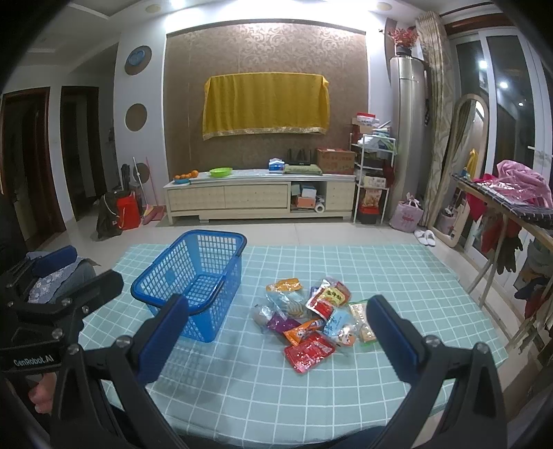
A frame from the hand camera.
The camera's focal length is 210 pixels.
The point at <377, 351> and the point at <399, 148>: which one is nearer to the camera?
point at <377, 351>
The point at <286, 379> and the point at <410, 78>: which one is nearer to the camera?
point at <286, 379>
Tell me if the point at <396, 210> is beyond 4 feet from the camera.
yes
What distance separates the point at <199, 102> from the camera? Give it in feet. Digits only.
5.3
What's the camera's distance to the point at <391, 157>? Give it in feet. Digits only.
5.2
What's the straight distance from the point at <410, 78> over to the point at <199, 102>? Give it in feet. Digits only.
6.5
